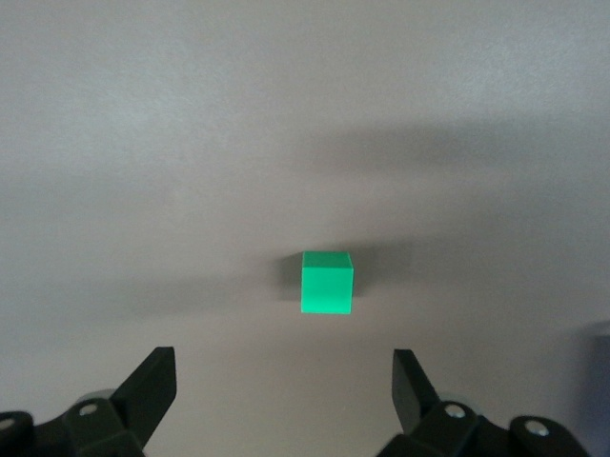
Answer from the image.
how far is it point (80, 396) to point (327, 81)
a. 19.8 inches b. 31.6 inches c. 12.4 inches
c. 12.4 inches

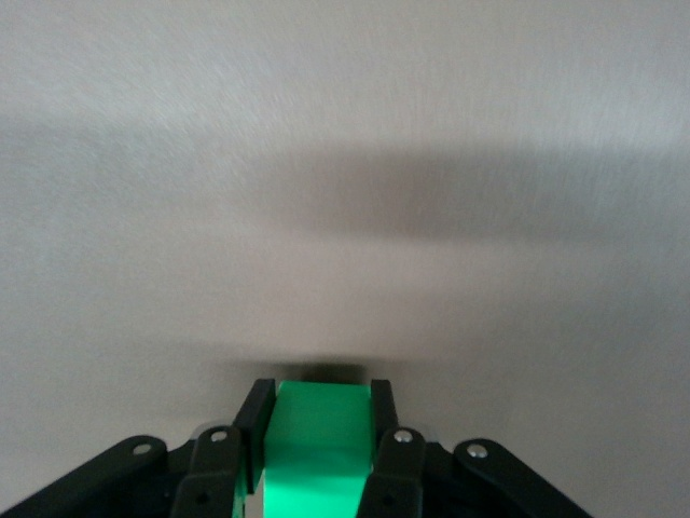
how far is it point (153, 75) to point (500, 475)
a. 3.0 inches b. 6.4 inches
b. 6.4 inches

